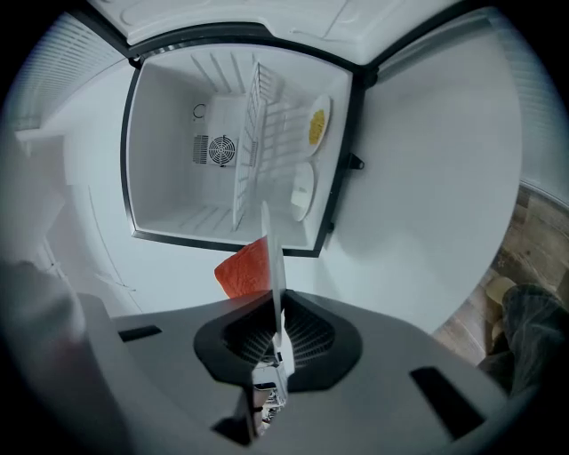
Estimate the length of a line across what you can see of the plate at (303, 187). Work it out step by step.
Physical span ~ 15.0 cm
Edges: (297, 220), (307, 163)
Apparent span = sqrt((307 - 297)**2 + (220 - 163)**2) = 58 px
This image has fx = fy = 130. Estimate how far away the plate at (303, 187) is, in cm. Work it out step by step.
Distance from the camera = focal length * physical span / apparent span = 130 * 15.0 / 58 = 33.6 cm
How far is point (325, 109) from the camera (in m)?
0.227
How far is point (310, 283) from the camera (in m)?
0.403
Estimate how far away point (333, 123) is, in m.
0.211
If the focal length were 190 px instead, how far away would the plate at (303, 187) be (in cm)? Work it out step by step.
Distance from the camera = focal length * physical span / apparent span = 190 * 15.0 / 58 = 49.1 cm
